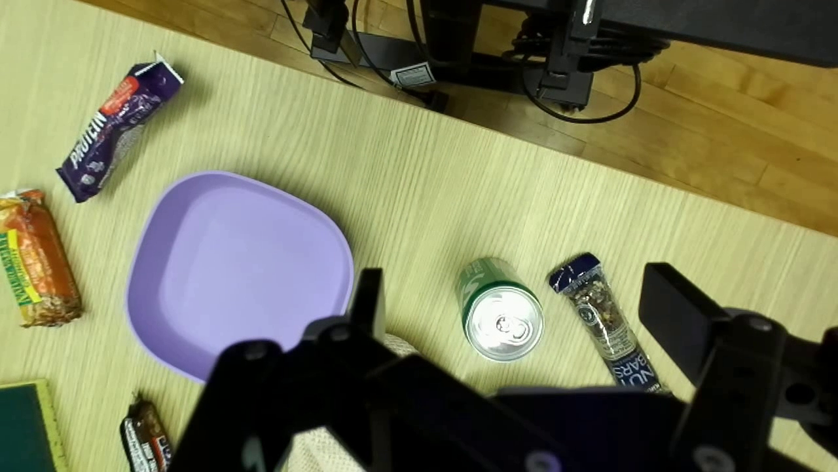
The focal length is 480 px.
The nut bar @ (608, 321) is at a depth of 408 millimetres.
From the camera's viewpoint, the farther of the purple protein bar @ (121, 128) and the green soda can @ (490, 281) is the purple protein bar.
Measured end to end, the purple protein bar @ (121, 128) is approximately 140 millimetres.
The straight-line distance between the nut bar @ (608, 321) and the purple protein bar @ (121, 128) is 439 millimetres.
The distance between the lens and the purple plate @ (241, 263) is 434 millimetres.
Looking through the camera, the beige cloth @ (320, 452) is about 378 millimetres away.
